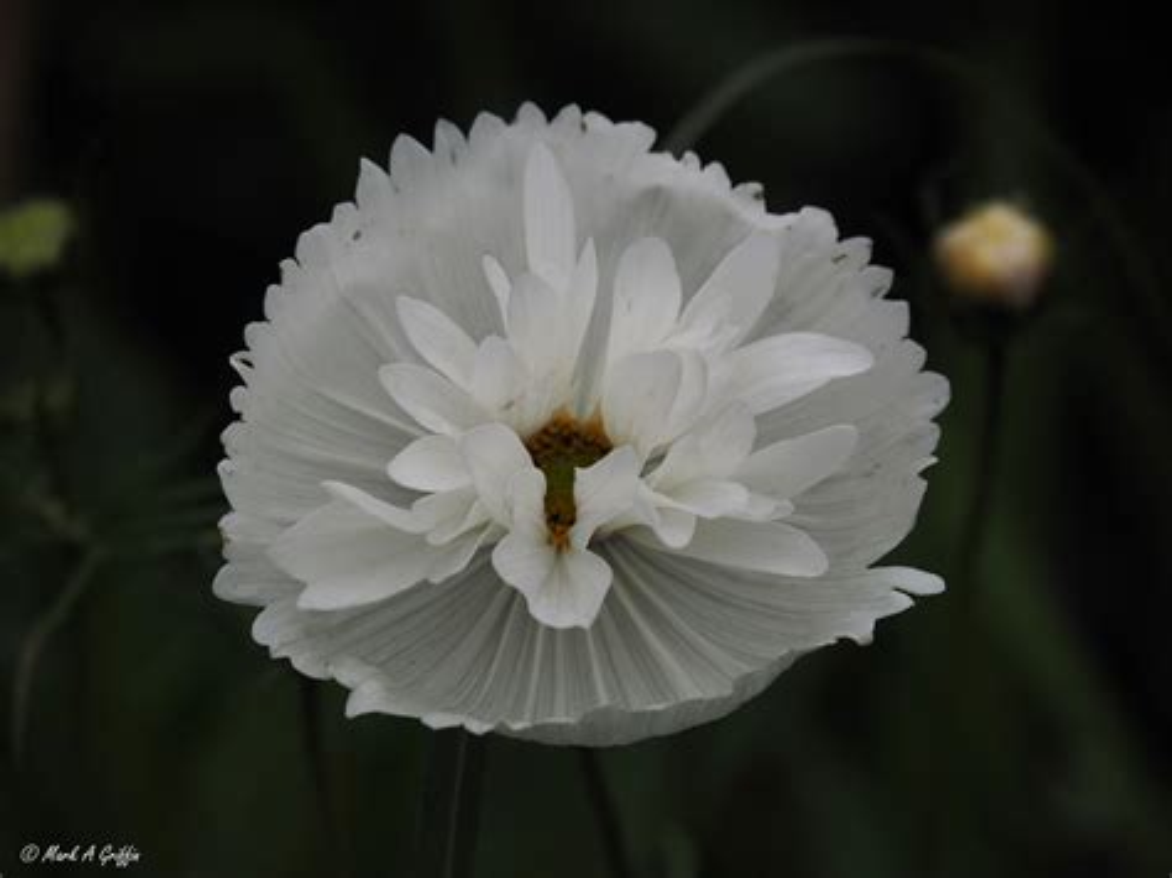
Operator: What distance is the flower disc located at (572, 439) from the camera at?
Robot: 325 mm, roughly.
Operator: 600 mm — is the white petal located at (755, 547) closer than that to the camera?
Robot: Yes.
Operator: Can you tell me which is farther away, the point at (649, 223) or the point at (985, 233)?
Robot: I think the point at (985, 233).
Operator: The point at (485, 656): more than 200 mm from the lens or not?
Robot: Yes.
